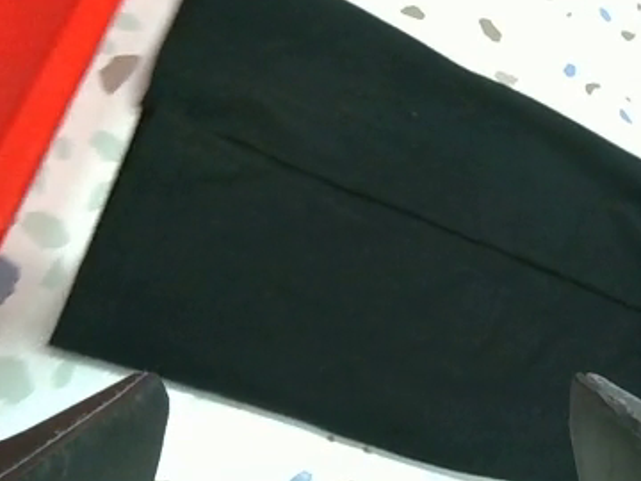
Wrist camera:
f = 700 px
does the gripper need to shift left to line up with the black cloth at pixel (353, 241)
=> yes
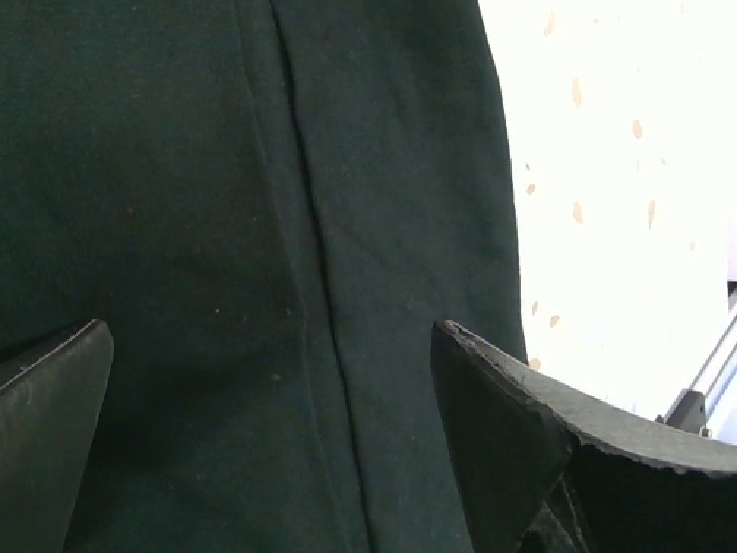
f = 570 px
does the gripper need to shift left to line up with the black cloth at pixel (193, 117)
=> yes
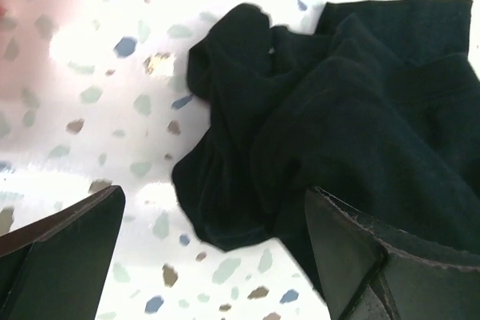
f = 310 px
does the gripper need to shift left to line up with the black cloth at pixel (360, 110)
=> no
